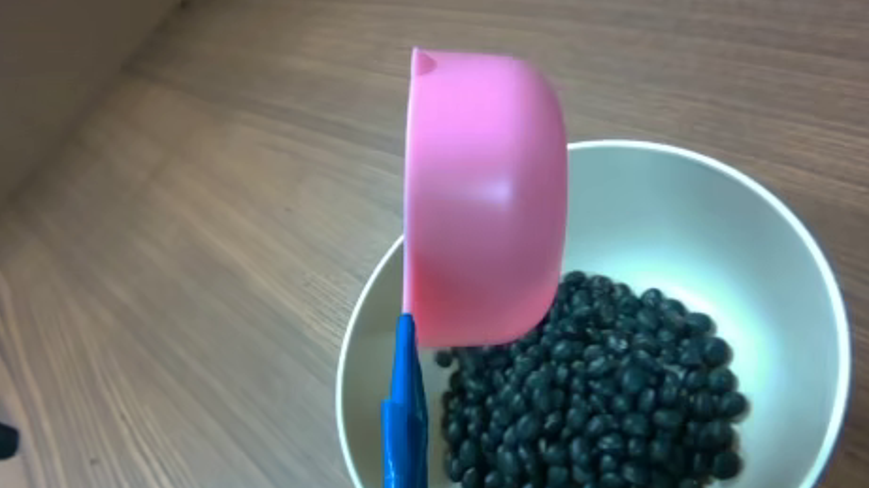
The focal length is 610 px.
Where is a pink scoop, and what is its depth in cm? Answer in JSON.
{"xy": [487, 157], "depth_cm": 12.4}
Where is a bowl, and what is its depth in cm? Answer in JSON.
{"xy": [679, 227], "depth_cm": 23.3}
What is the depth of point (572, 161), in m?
0.237
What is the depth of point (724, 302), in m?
0.239
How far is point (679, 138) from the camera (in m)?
0.336
